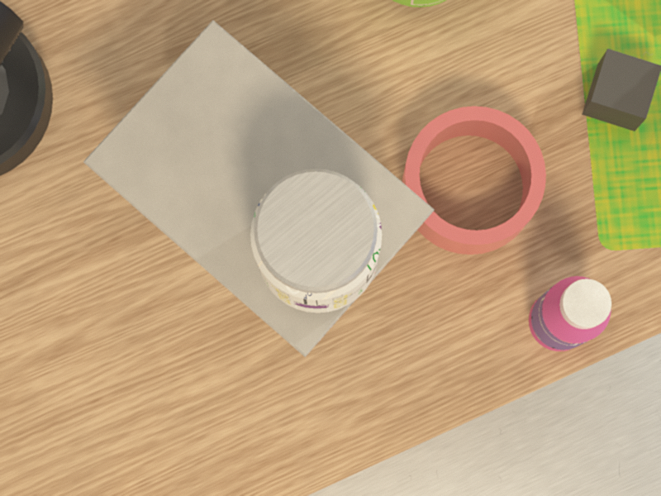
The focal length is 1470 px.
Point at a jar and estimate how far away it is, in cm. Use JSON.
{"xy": [316, 240], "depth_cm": 78.9}
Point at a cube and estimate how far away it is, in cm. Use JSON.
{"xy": [621, 90], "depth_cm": 101.2}
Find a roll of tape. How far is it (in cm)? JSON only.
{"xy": [505, 137], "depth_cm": 101.9}
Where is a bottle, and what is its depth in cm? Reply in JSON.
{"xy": [570, 313], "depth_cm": 91.2}
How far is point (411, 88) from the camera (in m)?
1.05
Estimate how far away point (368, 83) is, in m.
1.05
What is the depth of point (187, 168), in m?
0.89
